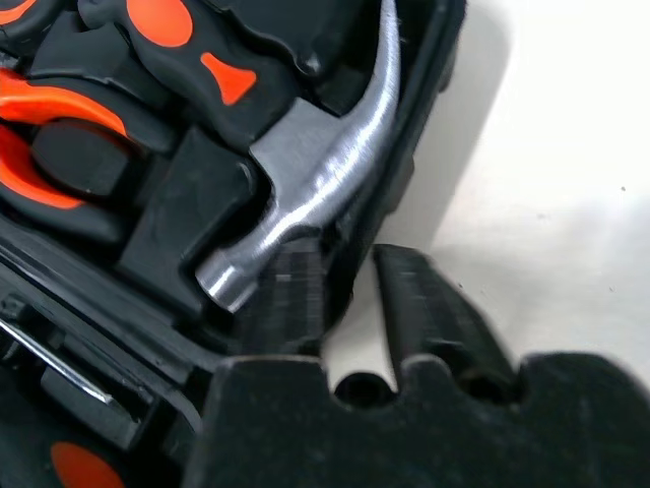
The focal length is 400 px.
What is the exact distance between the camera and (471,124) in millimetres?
118

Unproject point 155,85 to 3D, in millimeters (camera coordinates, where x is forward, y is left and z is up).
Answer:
(139, 56, 53)

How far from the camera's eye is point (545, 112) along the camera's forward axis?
114 millimetres

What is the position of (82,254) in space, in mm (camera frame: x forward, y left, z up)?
(127, 74, -5)

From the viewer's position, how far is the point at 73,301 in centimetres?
12.5

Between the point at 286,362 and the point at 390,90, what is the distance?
3.16 inches

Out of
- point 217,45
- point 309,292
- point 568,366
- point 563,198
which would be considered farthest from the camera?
point 217,45

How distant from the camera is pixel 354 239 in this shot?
0.109m

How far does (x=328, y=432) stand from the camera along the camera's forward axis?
2.04 inches

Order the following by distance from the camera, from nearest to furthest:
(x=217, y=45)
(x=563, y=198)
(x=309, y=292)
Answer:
1. (x=309, y=292)
2. (x=563, y=198)
3. (x=217, y=45)

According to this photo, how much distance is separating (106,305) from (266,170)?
63mm

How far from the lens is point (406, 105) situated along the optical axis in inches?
4.41

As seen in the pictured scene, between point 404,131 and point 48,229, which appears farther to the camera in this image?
point 48,229

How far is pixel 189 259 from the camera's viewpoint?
117 mm

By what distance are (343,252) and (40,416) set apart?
0.111 metres

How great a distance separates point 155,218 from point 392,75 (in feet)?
0.262

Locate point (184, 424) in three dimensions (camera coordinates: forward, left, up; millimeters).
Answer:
(124, 41, -57)

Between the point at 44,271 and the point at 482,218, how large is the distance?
13.5cm

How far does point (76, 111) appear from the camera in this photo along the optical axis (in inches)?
5.37

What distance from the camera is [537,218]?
0.356 ft

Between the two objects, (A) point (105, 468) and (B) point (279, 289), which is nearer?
(B) point (279, 289)

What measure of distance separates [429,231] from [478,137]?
3.1cm
